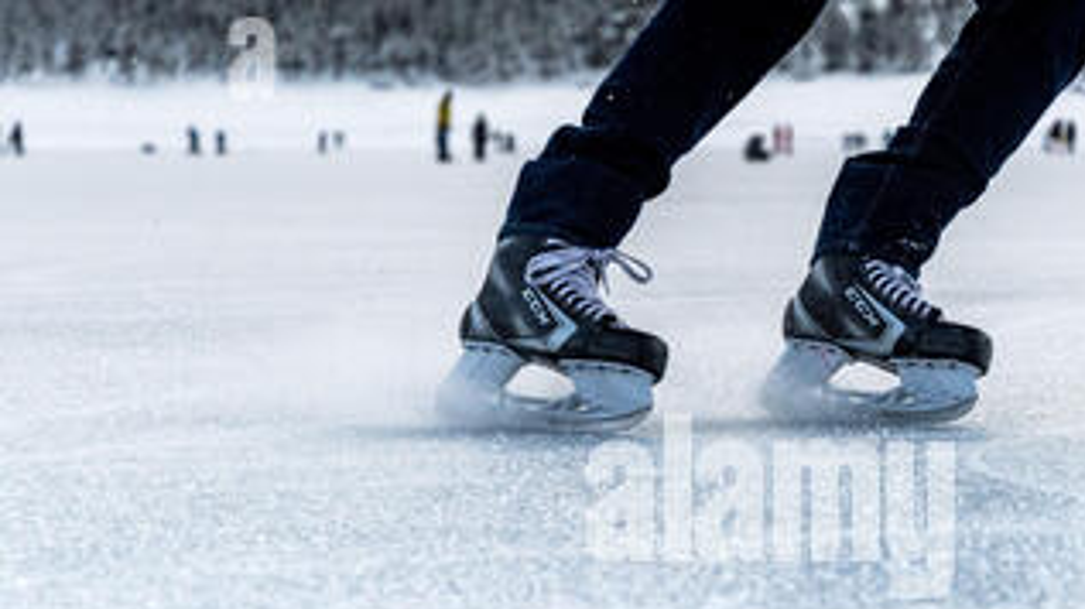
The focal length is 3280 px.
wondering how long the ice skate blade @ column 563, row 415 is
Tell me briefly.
Maybe 0.27 m.
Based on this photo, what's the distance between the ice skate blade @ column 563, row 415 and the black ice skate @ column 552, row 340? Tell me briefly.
Around 0.09 m, point to point.
